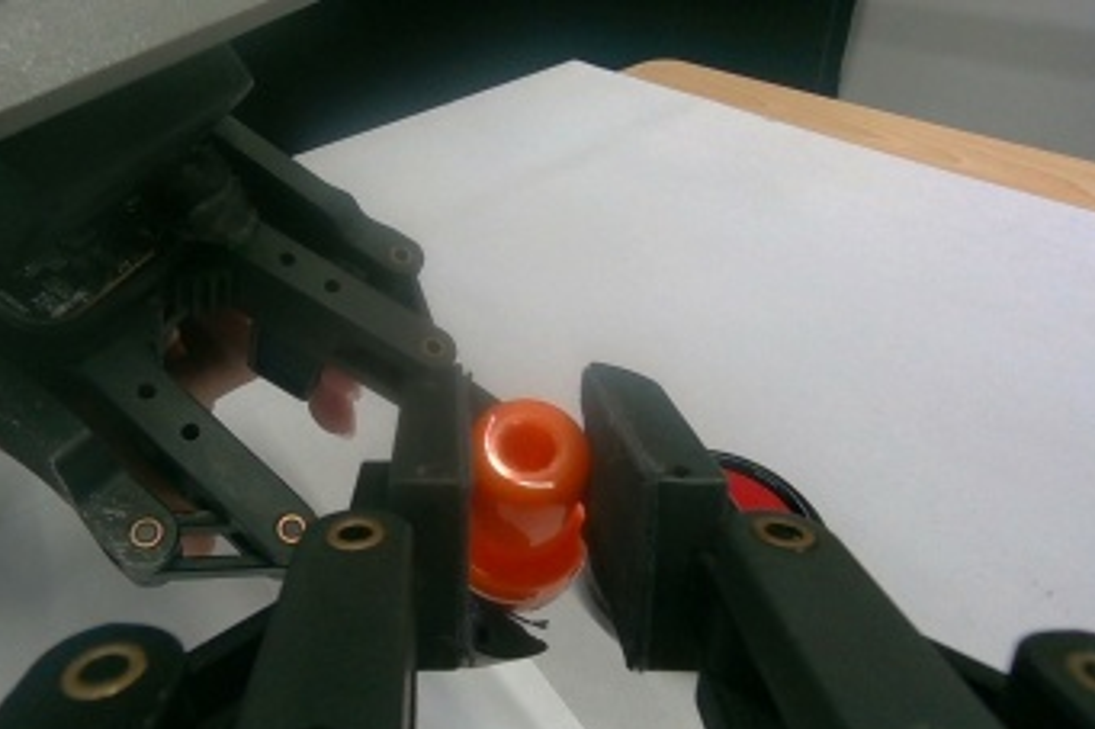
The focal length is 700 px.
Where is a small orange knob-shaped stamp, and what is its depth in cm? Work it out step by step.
Position in the image: (528, 447)
Edges: (526, 608), (532, 400)
Apparent size = √((532 − 526)² + (608 − 400)²) = 208 px
Physical size ≈ 2.9 cm
Depth = focal length × physical size ÷ apparent size = 700 × 2.9 ÷ 208 = 9.8 cm
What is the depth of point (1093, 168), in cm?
38.7
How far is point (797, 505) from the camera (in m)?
0.202
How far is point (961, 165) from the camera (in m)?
0.403
